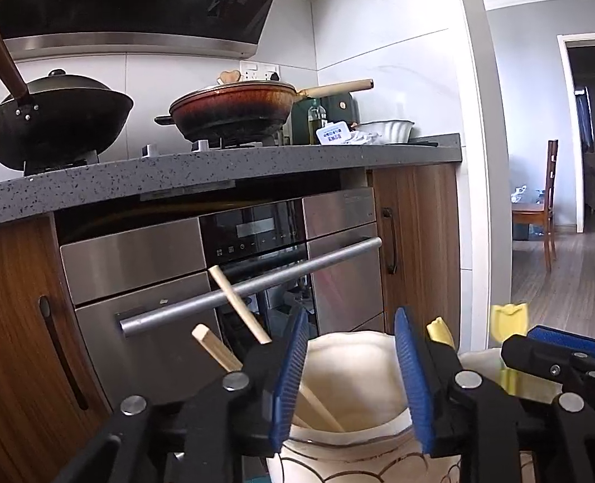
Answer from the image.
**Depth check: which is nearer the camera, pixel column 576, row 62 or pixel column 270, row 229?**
pixel column 270, row 229

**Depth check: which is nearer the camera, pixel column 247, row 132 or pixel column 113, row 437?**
pixel column 113, row 437

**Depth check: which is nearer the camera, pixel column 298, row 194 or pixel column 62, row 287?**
pixel column 62, row 287

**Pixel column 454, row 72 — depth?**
35.1 inches

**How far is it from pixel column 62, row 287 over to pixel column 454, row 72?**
43.5 inches

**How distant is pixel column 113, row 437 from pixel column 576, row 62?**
188.9 inches

